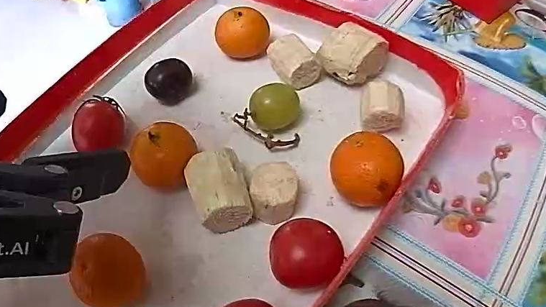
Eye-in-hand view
A grasp on the red tomato at 304,246 requires a jaw opening of about 3 centimetres.
